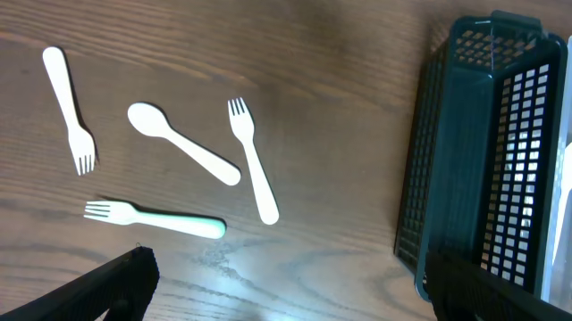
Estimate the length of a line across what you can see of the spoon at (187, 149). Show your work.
Actual size ≈ 15.9 cm
Opposite edges: (130, 106), (234, 184)
Size in pixels = √((234 − 130)² + (184 − 106)²) = 130 px
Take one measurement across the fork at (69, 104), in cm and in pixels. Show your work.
Actual size ≈ 15.9 cm
Opposite edges: (52, 46), (90, 171)
Size in pixels = √((90 − 52)² + (171 − 46)²) = 131 px
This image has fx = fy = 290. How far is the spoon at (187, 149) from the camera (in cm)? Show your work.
Depth = focal length × actual size ÷ size in pixels = 290 × 15.9 ÷ 130 = 35.5 cm
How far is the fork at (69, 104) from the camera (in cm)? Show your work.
Depth = focal length × actual size ÷ size in pixels = 290 × 15.9 ÷ 131 = 35.2 cm
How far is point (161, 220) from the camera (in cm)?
34.5
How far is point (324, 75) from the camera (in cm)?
37.2
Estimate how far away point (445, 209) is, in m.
0.37
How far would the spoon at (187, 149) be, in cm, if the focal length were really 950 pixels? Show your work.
Depth = focal length × actual size ÷ size in pixels = 950 × 15.9 ÷ 130 = 116.2 cm
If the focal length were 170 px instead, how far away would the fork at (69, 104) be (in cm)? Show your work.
Depth = focal length × actual size ÷ size in pixels = 170 × 15.9 ÷ 131 = 20.6 cm
